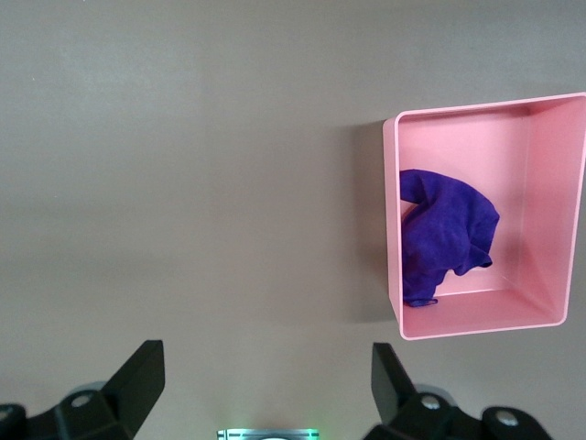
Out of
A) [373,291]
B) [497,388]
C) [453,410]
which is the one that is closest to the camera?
[453,410]

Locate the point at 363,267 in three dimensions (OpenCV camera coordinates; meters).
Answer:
(0.112, 0.076, 0.589)

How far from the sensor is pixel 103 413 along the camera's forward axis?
0.10 metres

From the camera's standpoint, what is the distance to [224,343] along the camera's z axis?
2.054 feet

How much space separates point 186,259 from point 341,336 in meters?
0.30

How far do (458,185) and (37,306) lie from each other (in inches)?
28.36

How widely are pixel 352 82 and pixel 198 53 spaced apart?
0.22 meters

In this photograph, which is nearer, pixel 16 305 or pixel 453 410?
pixel 453 410

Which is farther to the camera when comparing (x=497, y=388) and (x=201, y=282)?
(x=497, y=388)

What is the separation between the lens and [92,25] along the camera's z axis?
1.603 feet

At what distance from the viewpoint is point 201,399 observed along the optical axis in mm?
658

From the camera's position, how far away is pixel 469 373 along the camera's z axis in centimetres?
64.7

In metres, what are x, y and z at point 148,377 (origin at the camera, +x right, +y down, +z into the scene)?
(-0.056, 0.060, 0.135)

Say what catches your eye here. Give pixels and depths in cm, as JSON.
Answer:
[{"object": "pink bin", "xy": [549, 183], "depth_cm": 50.9}, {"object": "cloth", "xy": [449, 230], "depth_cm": 53.4}]

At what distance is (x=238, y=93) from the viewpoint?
0.51 metres

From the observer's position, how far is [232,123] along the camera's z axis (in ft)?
1.72

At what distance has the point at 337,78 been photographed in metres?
0.51

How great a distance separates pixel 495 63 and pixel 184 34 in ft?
1.46
